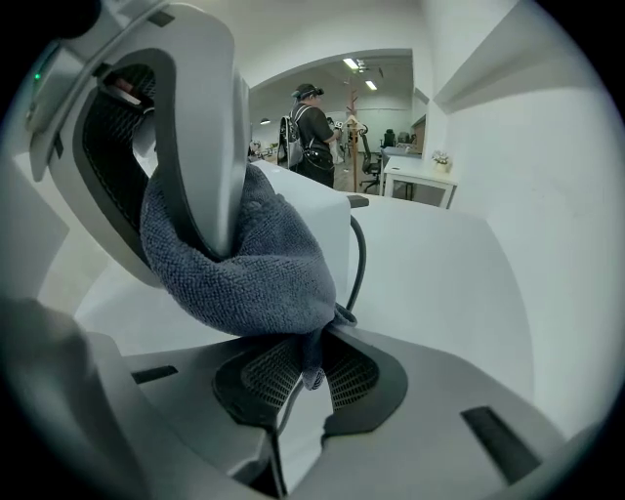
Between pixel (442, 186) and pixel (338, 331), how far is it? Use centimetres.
136.2 centimetres

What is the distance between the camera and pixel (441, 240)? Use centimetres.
40.0 centimetres

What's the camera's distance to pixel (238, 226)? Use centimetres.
7.7 centimetres

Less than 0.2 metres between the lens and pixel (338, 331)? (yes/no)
yes

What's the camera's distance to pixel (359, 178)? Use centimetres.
306.9 centimetres

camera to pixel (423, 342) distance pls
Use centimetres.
21.9 centimetres

